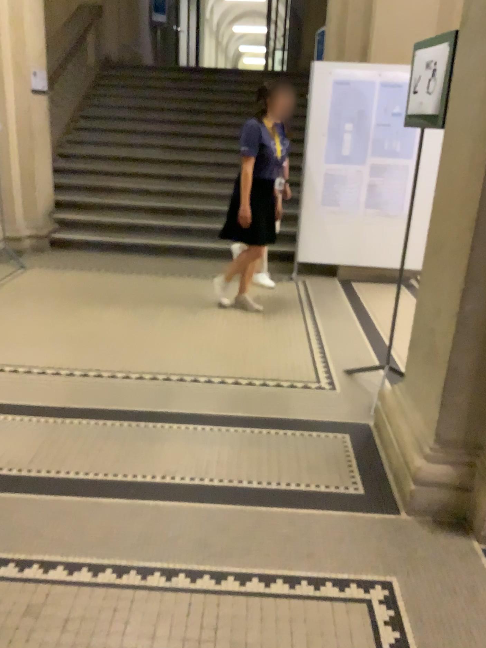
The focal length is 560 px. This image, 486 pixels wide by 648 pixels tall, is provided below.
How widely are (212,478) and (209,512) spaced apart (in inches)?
8.7

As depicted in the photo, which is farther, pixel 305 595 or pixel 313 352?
pixel 313 352

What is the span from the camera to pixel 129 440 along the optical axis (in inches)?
103

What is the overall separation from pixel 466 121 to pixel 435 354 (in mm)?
856

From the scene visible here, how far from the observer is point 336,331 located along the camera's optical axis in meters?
4.12

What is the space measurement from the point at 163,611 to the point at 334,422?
1.40 m

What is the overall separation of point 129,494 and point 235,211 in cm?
254

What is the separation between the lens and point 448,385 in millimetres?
2087

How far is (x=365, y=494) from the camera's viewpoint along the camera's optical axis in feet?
7.51

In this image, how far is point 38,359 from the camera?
11.3ft

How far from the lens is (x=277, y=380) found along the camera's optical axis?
329 cm

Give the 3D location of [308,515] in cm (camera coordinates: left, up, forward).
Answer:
(-25, -74, 216)

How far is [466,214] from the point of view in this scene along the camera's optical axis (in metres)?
2.00

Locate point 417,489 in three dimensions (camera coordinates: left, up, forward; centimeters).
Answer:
(-68, -64, 218)

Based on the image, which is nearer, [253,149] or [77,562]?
[77,562]

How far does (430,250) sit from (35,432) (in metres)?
1.95

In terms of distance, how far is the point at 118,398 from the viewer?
118 inches

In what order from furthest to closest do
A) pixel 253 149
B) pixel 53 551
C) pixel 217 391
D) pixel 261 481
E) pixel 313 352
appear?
pixel 253 149
pixel 313 352
pixel 217 391
pixel 261 481
pixel 53 551

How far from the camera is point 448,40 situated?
2.42 meters

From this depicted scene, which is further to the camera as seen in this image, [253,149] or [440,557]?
[253,149]

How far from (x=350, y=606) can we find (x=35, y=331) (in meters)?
2.89

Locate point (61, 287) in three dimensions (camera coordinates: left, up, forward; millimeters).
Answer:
(1571, 320, 4832)

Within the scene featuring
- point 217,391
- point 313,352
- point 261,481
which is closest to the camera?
point 261,481
